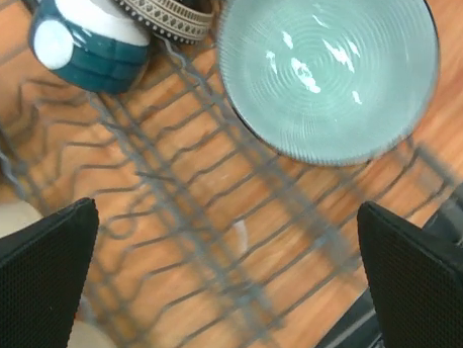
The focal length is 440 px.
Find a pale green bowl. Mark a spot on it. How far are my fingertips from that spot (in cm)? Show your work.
Where the fingertips would meet: pixel (224, 209), depth: about 14.9 cm
Pale green bowl: pixel (328, 45), depth: about 24.1 cm
Forward = object depth - fingertip depth = 24.1 - 14.9 = 9.2 cm
Right of the fingertips: about 5.7 cm
Down from the fingertips: about -7.9 cm
Straight-line distance = sqrt(forward^2 + right^2 + down^2) = sqrt(9.2^2 + 5.7^2 + (-7.9)^2) = 13.4 cm
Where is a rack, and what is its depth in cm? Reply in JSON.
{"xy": [226, 277], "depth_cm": 38.6}
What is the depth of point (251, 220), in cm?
40.3
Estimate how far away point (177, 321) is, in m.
0.377
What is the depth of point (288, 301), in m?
0.374
